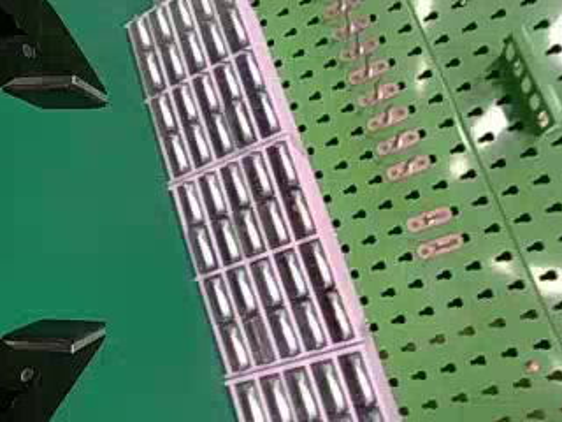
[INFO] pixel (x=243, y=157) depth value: 61.0cm
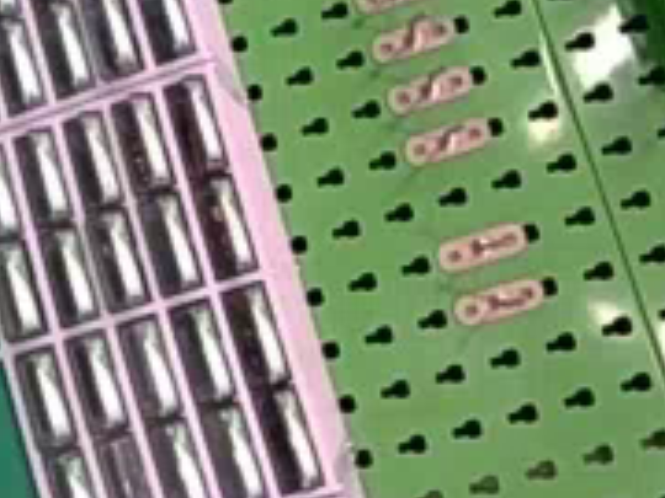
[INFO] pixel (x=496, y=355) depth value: 71.6cm
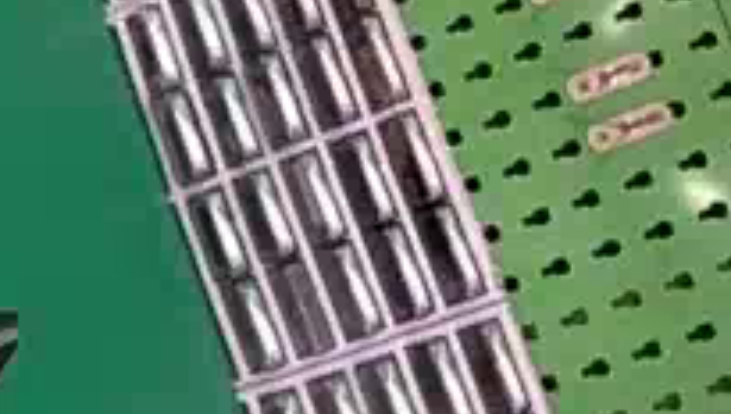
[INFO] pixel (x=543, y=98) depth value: 72.8cm
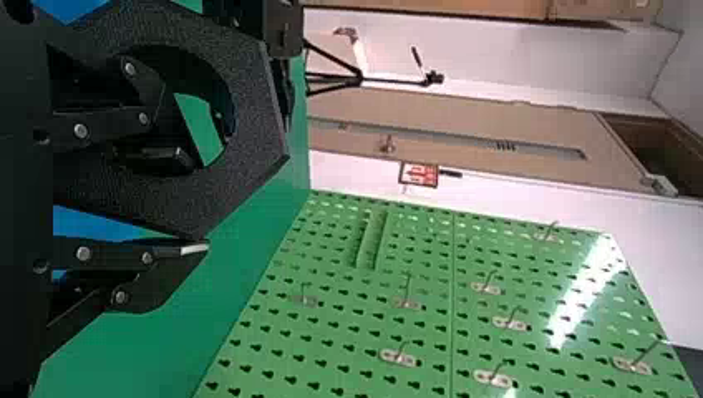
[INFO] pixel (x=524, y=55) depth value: 258.0cm
